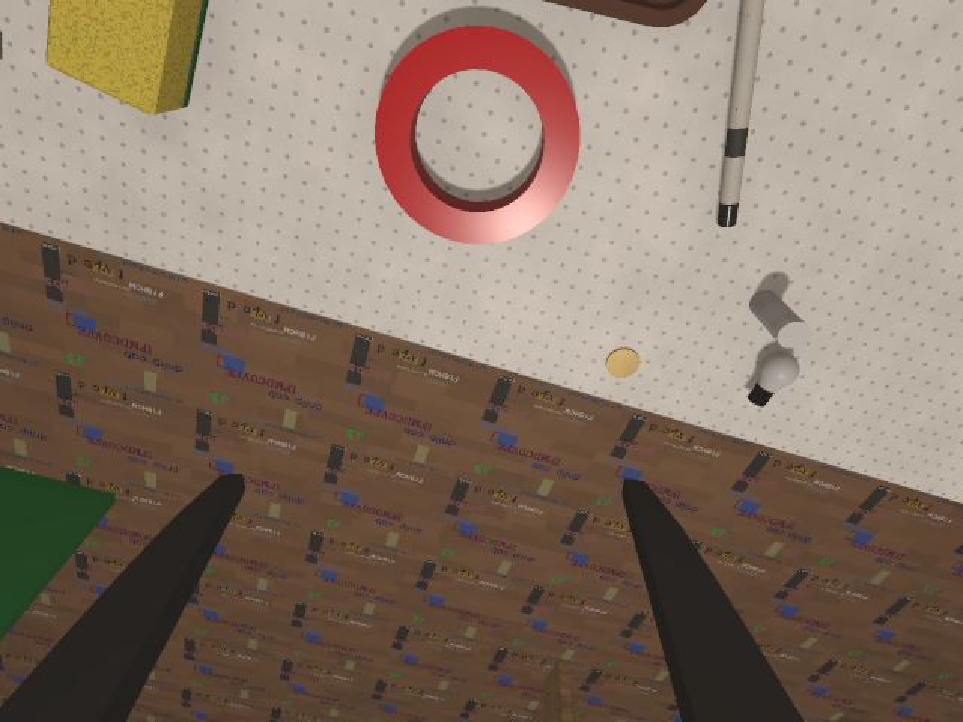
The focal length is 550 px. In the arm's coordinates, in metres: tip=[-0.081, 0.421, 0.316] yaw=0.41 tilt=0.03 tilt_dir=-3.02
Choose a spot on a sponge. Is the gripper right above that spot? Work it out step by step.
Sponge: pixel (128, 48)
Where the gripper would land: (487, 161)
Offset right in the image ~ -0.182 m
Offset up in the image ~ 0.061 m
Image right, in the arm's axes = (cos(yaw), sin(yaw)) = (cos(0.41), sin(0.41)) = (0.917, 0.399)
Image up, in the arm's axes = (-sin(yaw), cos(yaw)) = (-0.399, 0.917)
Move = offset right * image right + offset up * image up = -0.182 * (0.917, 0.399) + 0.061 * (-0.399, 0.917) = (-0.191, -0.017) m
Target = tip + move = (-0.081, 0.421) + (-0.191, -0.017) = (-0.272, 0.404) m
Length of the move = sqrt((-0.191)**2 + (-0.017)**2) = 0.192 m
Lined up (within 0.02 m)? 0.192 >= 0.02, so no
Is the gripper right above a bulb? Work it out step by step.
Bulb: pixel (774, 376)
Where the gripper would land: (487, 161)
Offset right in the image ~ 0.201 m
Offset up in the image ~ -0.137 m
Image right, in the arm's axes = (cos(yaw), sin(yaw)) = (cos(0.41), sin(0.41)) = (0.917, 0.399)
Image up, in the arm's axes = (-sin(yaw), cos(yaw)) = (-0.399, 0.917)
Move = offset right * image right + offset up * image up = 0.201 * (0.917, 0.399) + (-0.137) * (-0.399, 0.917) = (0.239, -0.045) m
Target = tip + move = (-0.081, 0.421) + (0.239, -0.045) = (0.158, 0.376) m
Length of the move = sqrt(0.239**2 + (-0.045)**2) = 0.243 m
Lined up (within 0.02 m)? 0.243 >= 0.02, so no
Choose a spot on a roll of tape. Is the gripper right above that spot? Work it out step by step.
Roll of tape: pixel (404, 139)
Where the gripper would land: (487, 161)
Offset right in the image ~ -0.046 m
Offset up in the image ~ 0.017 m
Image right, in the arm's axes = (cos(yaw), sin(yaw)) = (cos(0.41), sin(0.41)) = (0.917, 0.399)
Image up, in the arm's axes = (-sin(yaw), cos(yaw)) = (-0.399, 0.917)
Move = offset right * image right + offset up * image up = -0.046 * (0.917, 0.399) + 0.017 * (-0.399, 0.917) = (-0.049, -0.003) m
Target = tip + move = (-0.081, 0.421) + (-0.049, -0.003) = (-0.130, 0.418) m
Length of the move = sqrt((-0.049)**2 + (-0.003)**2) = 0.049 m
Lined up (within 0.02 m)? 0.049 >= 0.02, so no
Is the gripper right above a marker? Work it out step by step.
Marker: pixel (741, 109)
Where the gripper would land: (487, 161)
Offset right in the image ~ 0.143 m
Offset up in the image ~ 0.032 m
Image right, in the arm's axes = (cos(yaw), sin(yaw)) = (cos(0.41), sin(0.41)) = (0.917, 0.399)
Image up, in the arm's axes = (-sin(yaw), cos(yaw)) = (-0.399, 0.917)
Move = offset right * image right + offset up * image up = 0.143 * (0.917, 0.399) + 0.032 * (-0.399, 0.917) = (0.118, 0.086) m
Target = tip + move = (-0.081, 0.421) + (0.118, 0.086) = (0.037, 0.507) m
Length of the move = sqrt(0.118**2 + 0.086**2) = 0.146 m
Lined up (within 0.02 m)? 0.146 >= 0.02, so no
